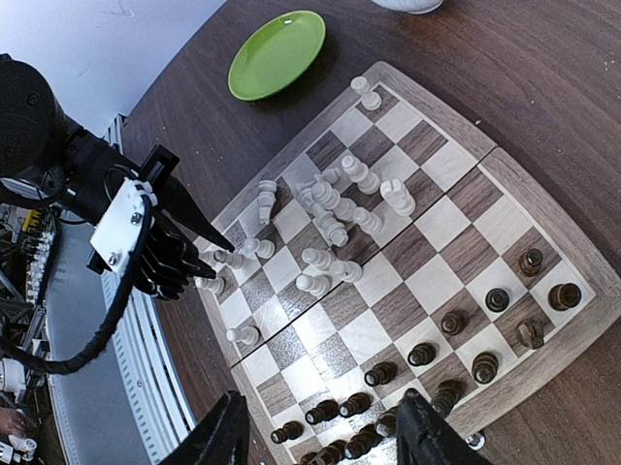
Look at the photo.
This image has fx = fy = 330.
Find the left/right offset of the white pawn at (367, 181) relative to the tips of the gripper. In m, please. 0.036 to the right
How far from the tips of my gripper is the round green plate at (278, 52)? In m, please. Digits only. 0.412
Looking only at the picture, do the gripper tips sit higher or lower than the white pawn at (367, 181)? Lower.
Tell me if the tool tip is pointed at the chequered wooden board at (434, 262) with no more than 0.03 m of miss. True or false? False.
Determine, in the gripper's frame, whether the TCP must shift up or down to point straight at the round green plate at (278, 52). up
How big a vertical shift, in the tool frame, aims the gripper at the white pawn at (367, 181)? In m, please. 0.024 up
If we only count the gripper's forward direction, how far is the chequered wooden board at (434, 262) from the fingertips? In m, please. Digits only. 0.123
